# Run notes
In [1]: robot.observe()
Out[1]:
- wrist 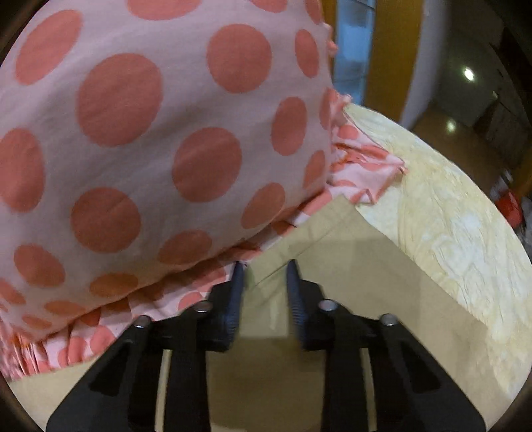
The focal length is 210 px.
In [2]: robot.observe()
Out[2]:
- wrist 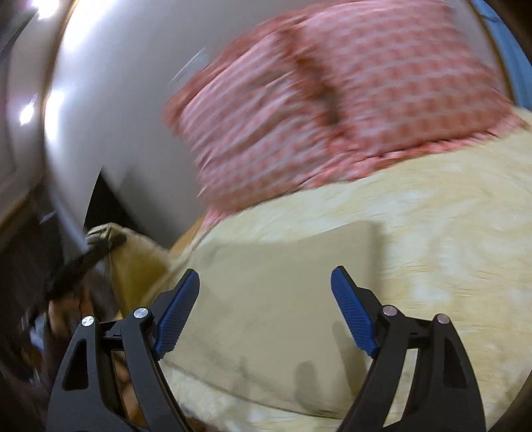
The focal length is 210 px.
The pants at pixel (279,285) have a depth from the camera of 9.8 inches.
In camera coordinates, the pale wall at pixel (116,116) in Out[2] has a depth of 30.8 inches.
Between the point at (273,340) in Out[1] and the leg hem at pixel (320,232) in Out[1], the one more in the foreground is the point at (273,340) in Out[1].
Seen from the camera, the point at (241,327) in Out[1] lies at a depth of 3.4 inches.
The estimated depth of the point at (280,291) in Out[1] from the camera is 3.9 inches.
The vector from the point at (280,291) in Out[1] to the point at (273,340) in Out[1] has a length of 1.0 inches.
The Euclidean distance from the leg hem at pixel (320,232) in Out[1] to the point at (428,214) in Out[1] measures 3.7 inches.
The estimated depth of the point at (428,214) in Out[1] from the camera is 4.7 inches.
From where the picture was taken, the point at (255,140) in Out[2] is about 19.0 inches away.
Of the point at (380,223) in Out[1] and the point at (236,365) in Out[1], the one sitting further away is the point at (380,223) in Out[1].
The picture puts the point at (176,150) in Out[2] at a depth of 29.8 inches.
